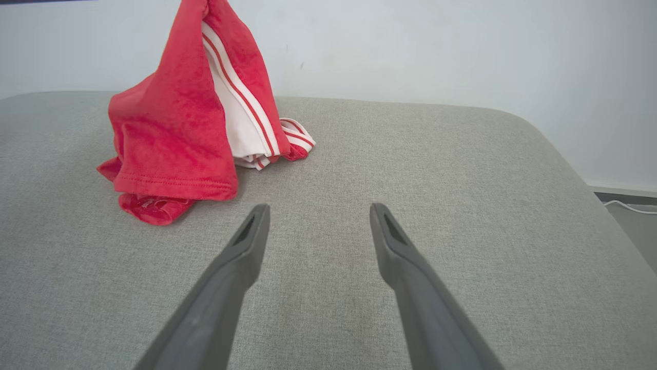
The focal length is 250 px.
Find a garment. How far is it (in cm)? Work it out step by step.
Position in the image: (169, 139)
Opposite edges: (116, 153), (265, 66)
Apparent size = √((265 − 116)² + (153 − 66)²) = 173 px
True size ≈ 16.6 cm
Distance from the camera = focal length × true size ÷ apparent size = 250 × 16.6 ÷ 173 = 24.0 cm
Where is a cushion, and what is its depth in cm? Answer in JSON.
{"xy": [437, 164], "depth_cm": 30.7}
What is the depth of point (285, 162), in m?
0.292
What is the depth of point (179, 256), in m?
0.216
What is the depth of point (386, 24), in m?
0.475
